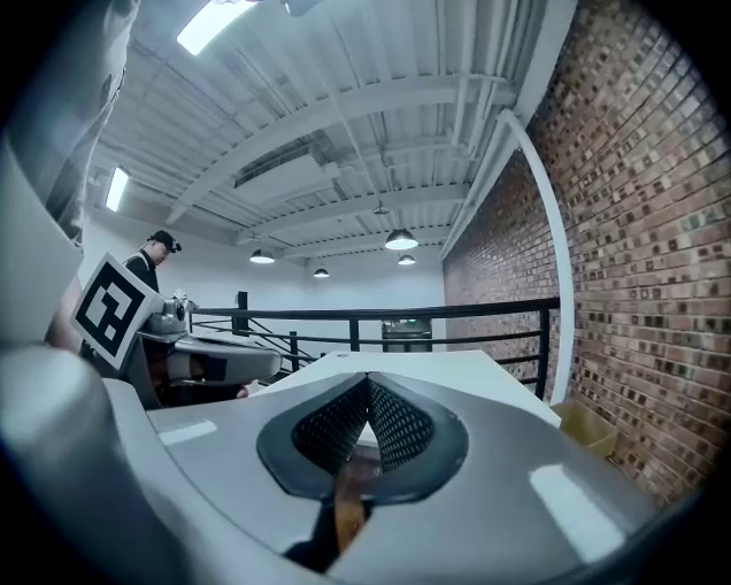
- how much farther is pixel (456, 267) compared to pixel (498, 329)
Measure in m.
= 2.05
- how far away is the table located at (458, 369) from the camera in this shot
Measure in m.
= 0.59
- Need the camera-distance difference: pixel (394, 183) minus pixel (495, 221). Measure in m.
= 0.85
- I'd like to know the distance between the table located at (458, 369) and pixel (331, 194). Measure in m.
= 3.31
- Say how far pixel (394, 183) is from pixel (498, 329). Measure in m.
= 2.79
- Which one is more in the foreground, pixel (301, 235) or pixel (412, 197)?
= pixel (412, 197)
